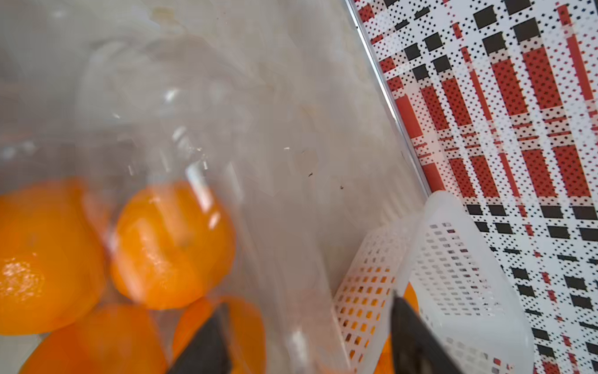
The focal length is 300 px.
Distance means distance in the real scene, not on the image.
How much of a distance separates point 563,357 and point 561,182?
292mm

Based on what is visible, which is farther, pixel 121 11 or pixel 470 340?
pixel 470 340

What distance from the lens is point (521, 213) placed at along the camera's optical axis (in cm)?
41.9

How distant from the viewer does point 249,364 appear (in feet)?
0.635

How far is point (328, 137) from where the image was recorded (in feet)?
1.151

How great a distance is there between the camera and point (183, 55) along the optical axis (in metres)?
0.258

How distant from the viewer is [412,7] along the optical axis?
373 mm

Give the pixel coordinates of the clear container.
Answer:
[162,99]

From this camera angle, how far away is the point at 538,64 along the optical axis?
31.4cm

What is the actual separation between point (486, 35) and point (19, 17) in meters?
0.438

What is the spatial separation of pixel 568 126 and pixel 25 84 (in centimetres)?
50.6

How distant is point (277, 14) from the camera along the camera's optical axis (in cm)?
31.8

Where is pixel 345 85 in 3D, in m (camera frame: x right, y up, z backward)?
(0.060, 0.122, -0.370)

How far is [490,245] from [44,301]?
0.541 meters

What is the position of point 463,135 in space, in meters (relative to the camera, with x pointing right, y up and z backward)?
(0.237, 0.070, -0.419)

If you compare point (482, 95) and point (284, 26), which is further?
point (482, 95)

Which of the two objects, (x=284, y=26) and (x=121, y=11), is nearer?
(x=121, y=11)

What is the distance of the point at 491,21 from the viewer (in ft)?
1.051
